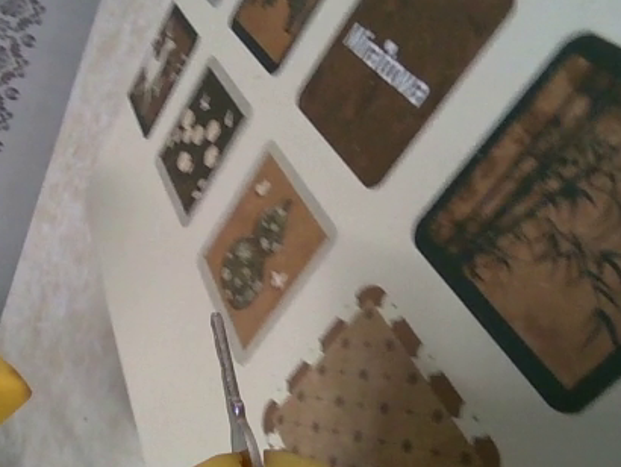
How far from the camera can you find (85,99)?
0.55m

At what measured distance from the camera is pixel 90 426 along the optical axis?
37.1 centimetres

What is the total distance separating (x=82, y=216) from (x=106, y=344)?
14.1 cm

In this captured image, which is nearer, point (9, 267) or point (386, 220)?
point (386, 220)

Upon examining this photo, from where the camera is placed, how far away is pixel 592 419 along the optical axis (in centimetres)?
7.4

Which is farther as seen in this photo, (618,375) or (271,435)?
(271,435)

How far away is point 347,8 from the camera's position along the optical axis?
132mm

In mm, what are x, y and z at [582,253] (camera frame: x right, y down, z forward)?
(35, 3, 81)

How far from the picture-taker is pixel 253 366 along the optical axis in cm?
12.6

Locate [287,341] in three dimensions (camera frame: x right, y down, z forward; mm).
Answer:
(-5, 22, 119)

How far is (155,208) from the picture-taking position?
0.595ft

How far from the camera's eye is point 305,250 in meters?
0.12

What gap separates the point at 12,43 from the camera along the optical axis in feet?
2.02

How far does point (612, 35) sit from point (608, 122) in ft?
0.04

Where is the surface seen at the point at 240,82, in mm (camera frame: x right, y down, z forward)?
(-19, -40, 160)

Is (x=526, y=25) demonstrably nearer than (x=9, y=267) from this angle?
Yes

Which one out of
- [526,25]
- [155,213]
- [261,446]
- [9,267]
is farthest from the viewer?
[9,267]

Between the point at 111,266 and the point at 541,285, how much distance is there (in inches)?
5.95

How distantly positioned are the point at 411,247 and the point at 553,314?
0.03 m

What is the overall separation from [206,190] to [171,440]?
6.6cm

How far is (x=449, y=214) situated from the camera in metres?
0.10

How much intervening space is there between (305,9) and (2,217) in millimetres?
604

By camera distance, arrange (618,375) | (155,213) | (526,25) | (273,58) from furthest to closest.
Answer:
(155,213) → (273,58) → (526,25) → (618,375)
